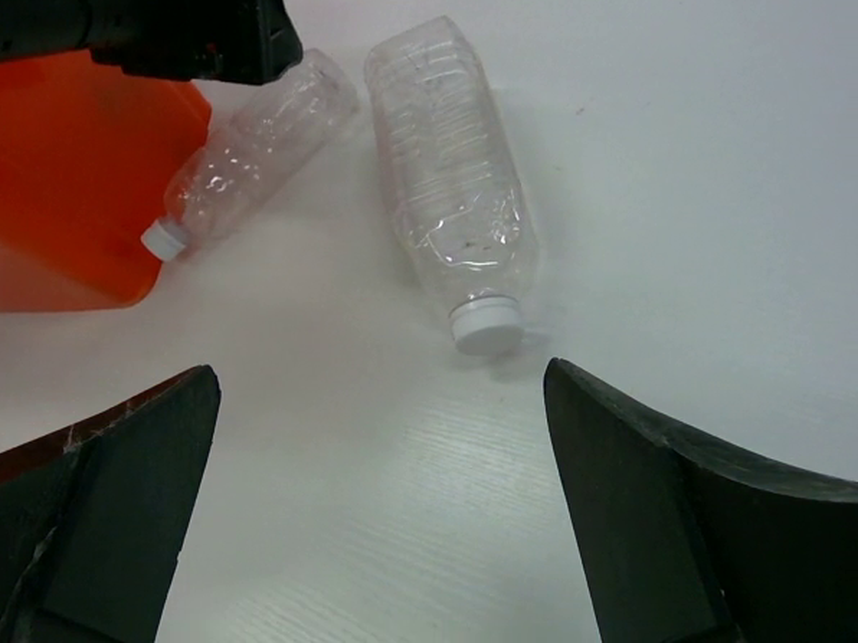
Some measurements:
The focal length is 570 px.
If the robot clears objects from right to left in the image, which does it pick first, the larger bottle seen at (446, 169) or the small bottle seen at (246, 154)? -> the larger bottle
Which direction, left or right as seen by the camera, moves the small bottle seen at (246, 154) horizontally farther from the larger bottle seen at (446, 169)? -> left
Would panning the wrist camera slightly right bring the bin seen at (38, 169) nearer the image centre? -> no
